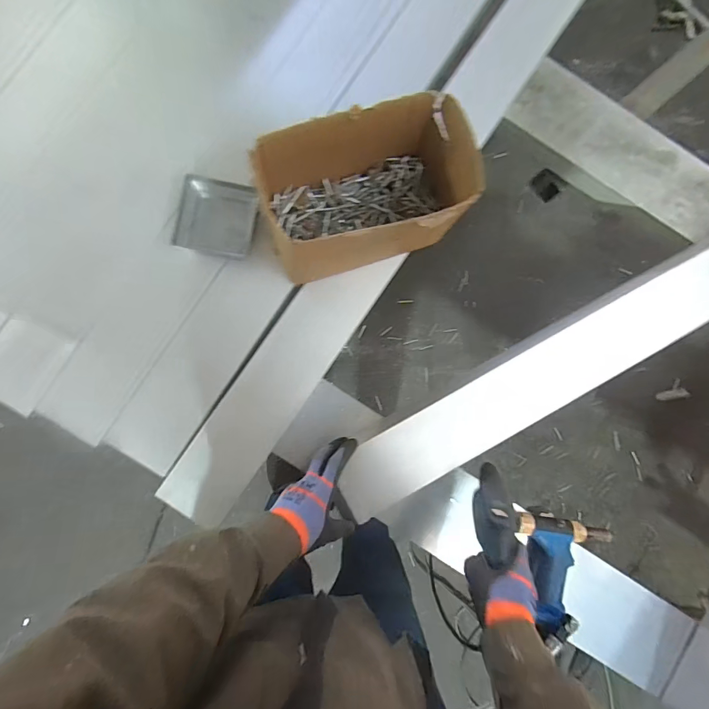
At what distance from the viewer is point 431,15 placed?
661mm

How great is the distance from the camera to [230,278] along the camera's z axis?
59.6 centimetres

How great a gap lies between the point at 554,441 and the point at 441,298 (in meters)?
0.594

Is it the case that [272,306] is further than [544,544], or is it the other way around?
[544,544]

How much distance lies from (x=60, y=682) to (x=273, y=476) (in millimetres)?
412

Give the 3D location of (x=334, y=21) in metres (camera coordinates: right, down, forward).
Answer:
(-0.032, -0.526, 0.658)

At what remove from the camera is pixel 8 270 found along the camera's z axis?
0.565m

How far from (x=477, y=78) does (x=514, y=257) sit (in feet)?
2.785

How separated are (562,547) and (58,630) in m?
0.679

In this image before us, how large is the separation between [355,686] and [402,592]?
0.431 metres

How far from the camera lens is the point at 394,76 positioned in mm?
656

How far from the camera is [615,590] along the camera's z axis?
0.745 m

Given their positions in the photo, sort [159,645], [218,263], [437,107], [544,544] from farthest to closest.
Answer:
[544,544] > [218,263] > [437,107] > [159,645]

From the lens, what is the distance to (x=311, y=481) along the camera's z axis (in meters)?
0.556

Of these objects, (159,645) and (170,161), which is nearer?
(159,645)

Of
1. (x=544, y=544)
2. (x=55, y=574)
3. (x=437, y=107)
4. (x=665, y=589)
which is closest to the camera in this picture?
(x=437, y=107)

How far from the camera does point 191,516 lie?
0.576 m

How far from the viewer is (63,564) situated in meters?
1.146

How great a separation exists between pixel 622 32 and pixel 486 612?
1.972 meters

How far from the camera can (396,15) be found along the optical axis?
0.663m

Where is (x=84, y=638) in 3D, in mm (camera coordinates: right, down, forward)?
(-196, 206, 303)

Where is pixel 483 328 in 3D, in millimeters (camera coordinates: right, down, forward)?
(406, -80, 1310)

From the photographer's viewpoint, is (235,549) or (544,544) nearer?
(235,549)
